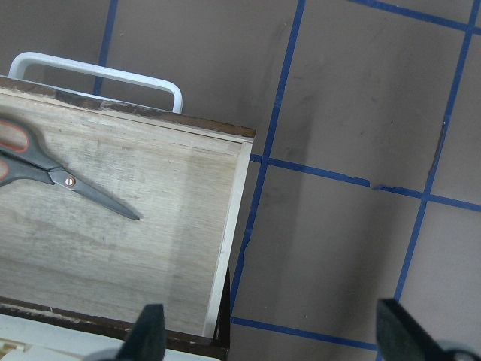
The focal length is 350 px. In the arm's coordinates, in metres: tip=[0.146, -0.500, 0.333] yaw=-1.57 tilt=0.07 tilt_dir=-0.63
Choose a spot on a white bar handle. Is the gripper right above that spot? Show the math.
White bar handle: at (28, 58)
Spot straight below the gripper: (242, 212)
Error right in the image ≈ -0.207 m
Error up in the image ≈ 0.172 m
Image right, in the arm's axes = (cos(yaw), sin(yaw)) = (cos(-1.57), sin(-1.57)) = (0.001, -1.000)
Image up, in the arm's axes = (-sin(yaw), cos(yaw)) = (1.000, 0.001)
Move = error right * image right + error up * image up = -0.207 * (0.001, -1.000) + 0.172 * (1.000, 0.001) = (0.172, 0.207) m
Target = tip + move = (0.146, -0.500) + (0.172, 0.207) = (0.318, -0.293) m
Distance to move = sqrt(0.172^2 + 0.207^2) = 0.269 m
Lined up (within 0.02 m)? 0.269 >= 0.02, so no
